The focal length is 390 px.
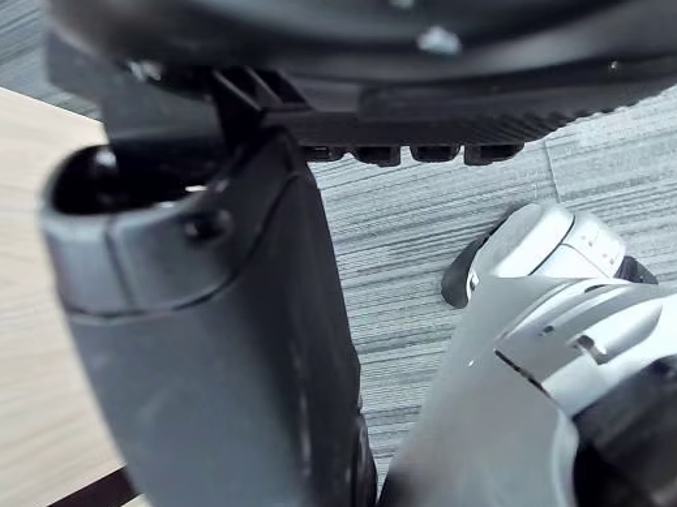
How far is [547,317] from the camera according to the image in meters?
0.085

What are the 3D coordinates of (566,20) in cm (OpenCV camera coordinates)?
(2.9, -3.0, 4.7)

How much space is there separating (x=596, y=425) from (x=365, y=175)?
660mm

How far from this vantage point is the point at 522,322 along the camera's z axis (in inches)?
4.03

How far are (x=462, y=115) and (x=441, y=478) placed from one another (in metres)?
0.064

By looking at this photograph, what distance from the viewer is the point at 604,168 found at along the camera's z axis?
0.537 m

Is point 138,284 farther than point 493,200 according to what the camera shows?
No

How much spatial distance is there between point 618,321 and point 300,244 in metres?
0.050

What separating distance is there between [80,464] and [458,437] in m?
0.532

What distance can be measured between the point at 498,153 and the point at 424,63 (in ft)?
0.205

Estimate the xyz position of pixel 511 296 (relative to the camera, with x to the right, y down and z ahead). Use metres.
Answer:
(0.057, 0.014, 0.125)

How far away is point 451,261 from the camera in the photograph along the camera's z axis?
62.8 centimetres

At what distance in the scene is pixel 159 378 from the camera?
0.054 meters

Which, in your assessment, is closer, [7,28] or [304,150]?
[304,150]

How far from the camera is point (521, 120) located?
2.75 inches

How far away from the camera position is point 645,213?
0.516m

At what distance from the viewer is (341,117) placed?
68 mm

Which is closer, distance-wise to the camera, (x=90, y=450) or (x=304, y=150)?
(x=304, y=150)

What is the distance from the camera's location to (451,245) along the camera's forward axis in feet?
2.061

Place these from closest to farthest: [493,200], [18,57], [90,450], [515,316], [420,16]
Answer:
[420,16]
[515,316]
[90,450]
[493,200]
[18,57]

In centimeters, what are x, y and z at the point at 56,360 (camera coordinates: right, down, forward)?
(-30.8, 11.7, 47.3)

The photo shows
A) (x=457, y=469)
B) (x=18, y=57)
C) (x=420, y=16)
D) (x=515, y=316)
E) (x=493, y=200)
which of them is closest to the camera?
(x=420, y=16)

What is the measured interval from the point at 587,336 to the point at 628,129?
629 mm
